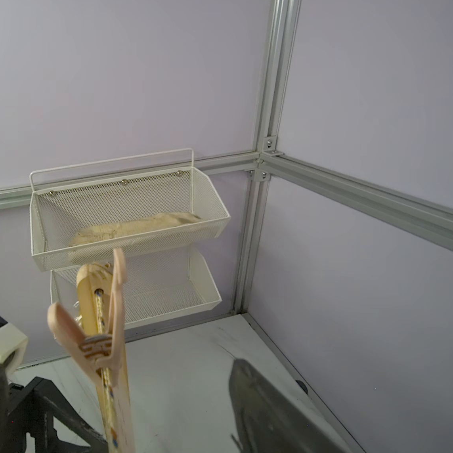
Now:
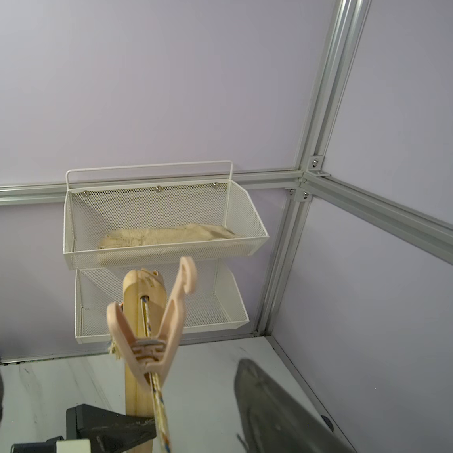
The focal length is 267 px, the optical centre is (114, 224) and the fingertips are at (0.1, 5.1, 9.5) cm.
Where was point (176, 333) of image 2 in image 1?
[118, 326]
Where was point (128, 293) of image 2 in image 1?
[81, 288]
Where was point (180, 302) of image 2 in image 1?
[119, 294]
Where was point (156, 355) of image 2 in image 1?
[106, 350]
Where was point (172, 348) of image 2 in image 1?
[117, 341]
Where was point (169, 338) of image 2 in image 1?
[113, 332]
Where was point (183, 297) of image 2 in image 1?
[120, 288]
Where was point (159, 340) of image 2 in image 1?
[108, 335]
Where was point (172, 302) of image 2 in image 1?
[113, 294]
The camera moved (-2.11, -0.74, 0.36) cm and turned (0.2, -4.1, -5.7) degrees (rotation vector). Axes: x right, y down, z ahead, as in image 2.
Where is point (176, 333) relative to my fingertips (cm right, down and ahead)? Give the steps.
Same point in image 1: (118, 326)
Lens distortion: small
Corrected for the turn = (118, 326) rotated by (-0.2, 4.1, 5.7) degrees = (127, 328)
Shift in x = 127 - 176 = -49 px
Pixels from centre = 127 - 114 = 13 px
Depth = (focal length · move right - pixels from centre · move ahead) / shift = (267 · (-2.11) - 13 · 0.36) / (-49) = (-563.37 - 4.68) / (-49) = -568.05 / (-49) = 11.6 cm
Right of the camera ≈ 2.7 cm
Down from the camera ≈ 4.4 cm
Offset = (right, down, depth) - fingertips = (2.7, 4.4, 11.6) - (0.1, 5.1, 9.5) = (2.6, -0.7, 2.1) cm
Is that point where the fingertips would close? no
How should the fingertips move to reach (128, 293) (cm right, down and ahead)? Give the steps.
Same point in image 1: (81, 288)
Lens distortion: small
Corrected for the turn = (81, 288) rotated by (-0.2, 4.1, 5.7) degrees = (94, 286)
Shift in x = 94 - 128 = -34 px
Pixels from centre = 94 - 114 = -20 px
Depth = (focal length · move right - pixels from centre · move ahead) / shift = (267 · (-2.11) - (-20) · 0.36) / (-34) = (-563.37 - (-7.2)) / (-34) = -556.17 / (-34) = 16.4 cm
Right of the camera ≈ 0.9 cm
Down from the camera ≈ 4.0 cm
Offset = (right, down, depth) - fingertips = (0.9, 4.0, 16.4) - (0.1, 5.1, 9.5) = (0.8, -1.1, 6.9) cm
Is that point where the fingertips would close? no
